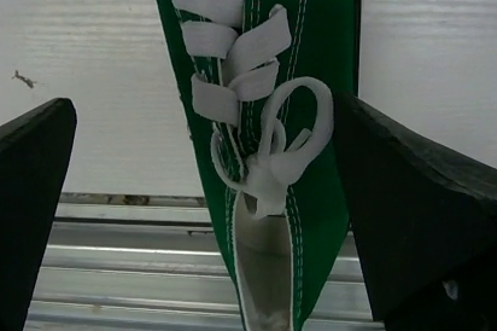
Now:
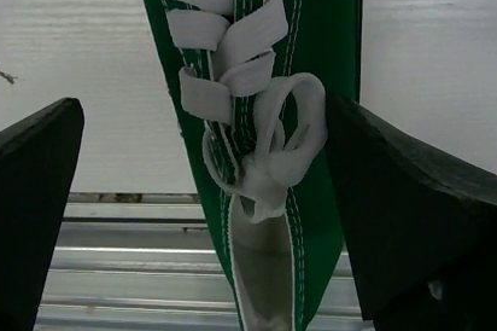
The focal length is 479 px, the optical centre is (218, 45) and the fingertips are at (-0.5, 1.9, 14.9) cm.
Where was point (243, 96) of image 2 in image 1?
[249, 100]
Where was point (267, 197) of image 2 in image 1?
[268, 195]
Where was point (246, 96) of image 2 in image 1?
[252, 100]
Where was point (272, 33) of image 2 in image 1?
[276, 44]
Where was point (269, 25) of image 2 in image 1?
[274, 37]
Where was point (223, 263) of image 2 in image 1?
[227, 260]
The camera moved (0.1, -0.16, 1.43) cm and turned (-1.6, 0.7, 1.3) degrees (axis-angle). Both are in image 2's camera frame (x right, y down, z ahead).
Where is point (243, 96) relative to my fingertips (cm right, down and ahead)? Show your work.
In image 1: (249, 100)
Lens distortion: small
Without the rotation = (249, 100) rotated by (1.6, -0.7, -1.3) degrees = (244, 86)
Disparity in y = 86 − 96 = -10 px
Pixels from centre = 86 − 45 = 41 px
Depth = (focal length × move down − pixels from centre × move ahead) / disparity = (479 × (-0.16) − 41 × 1.43) / (-10) = (-76.64 − 58.63) / (-10) = -135.27 / (-10) = 13.5 cm
Right of the camera = (x − centre x) × depth / focal length = (243 − 218) × 13.5 / 479 = 0.7 cm
Down from the camera = (y − centre y) × depth / focal length = (96 − 45) × 13.5 / 479 = 1.4 cm
From the fingertips = (right, down, depth) − fingertips = (0.7, 1.4, 13.5) − (-0.5, 1.9, 14.9) = (1.2, -0.5, -1.4) cm
Would closing now pinch that exact spot? maybe
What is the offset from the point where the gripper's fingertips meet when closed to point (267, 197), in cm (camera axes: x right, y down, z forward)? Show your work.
In image 1: (268, 195)
Lens distortion: small
Without the rotation = (268, 195) rotated by (1.6, -0.7, -1.3) degrees = (265, 179)
Disparity in y = 179 − 197 = -18 px
Pixels from centre = 179 − 45 = 134 px
Depth = (focal length × move down − pixels from centre × move ahead) / disparity = (479 × (-0.16) − 134 × 1.43) / (-18) = (-76.64 − 191.62) / (-18) = -268.26 / (-18) = 14.9 cm
Right of the camera = (x − centre x) × depth / focal length = (267 − 218) × 14.9 / 479 = 1.5 cm
Down from the camera = (y − centre y) × depth / focal length = (197 − 45) × 14.9 / 479 = 4.7 cm
From the fingertips = (right, down, depth) − fingertips = (1.5, 4.7, 14.9) − (-0.5, 1.9, 14.9) = (2.0, 2.8, 0.0) cm
Would closing now pinch that exact spot? no
